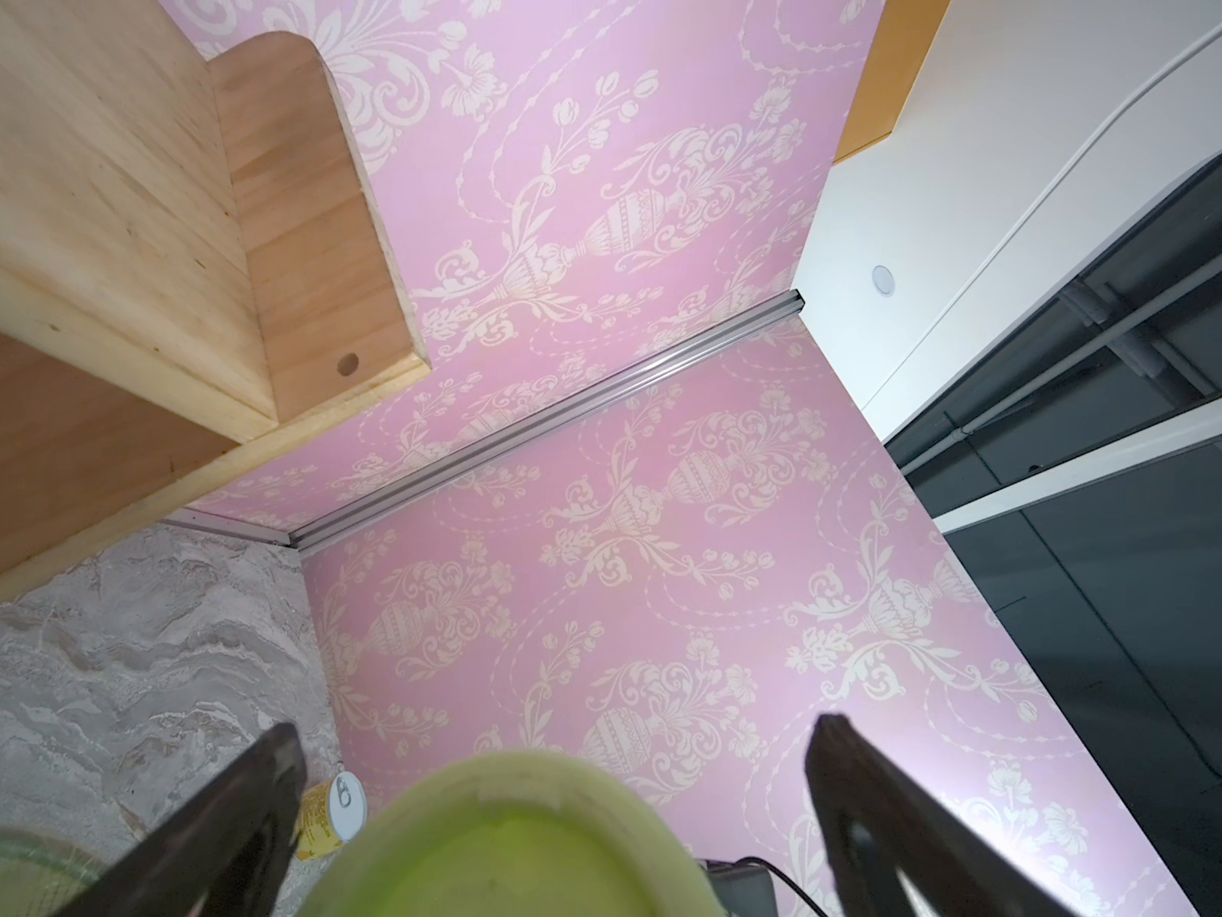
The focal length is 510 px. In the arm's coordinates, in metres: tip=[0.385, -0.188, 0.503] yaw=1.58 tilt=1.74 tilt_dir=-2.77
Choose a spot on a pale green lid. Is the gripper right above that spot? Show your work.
Pale green lid: pixel (506, 842)
Where the gripper would land: (540, 751)
Error right in the image ≈ 0.005 m (as if seen from straight overhead; perspective puts the point's pixel left of the landing spot)
Error up in the image ≈ -0.011 m
Image right, in the arm's axes = (cos(yaw), sin(yaw)) = (cos(1.58), sin(1.58)) = (-0.009, 1.000)
Image up, in the arm's axes = (-sin(yaw), cos(yaw)) = (-1.000, -0.009)
Move = error right × image right + error up × image up = 0.005 × (-0.009, 1.000) + (-0.011) × (-1.000, -0.009) = (0.011, 0.005) m
Target = tip + move = (0.385, -0.188) + (0.011, 0.005) = (0.396, -0.183) m
Distance to move = √(0.011² + 0.005²) = 0.012 m
Lined up (within 0.02 m)? 0.012 < 0.02, so yes
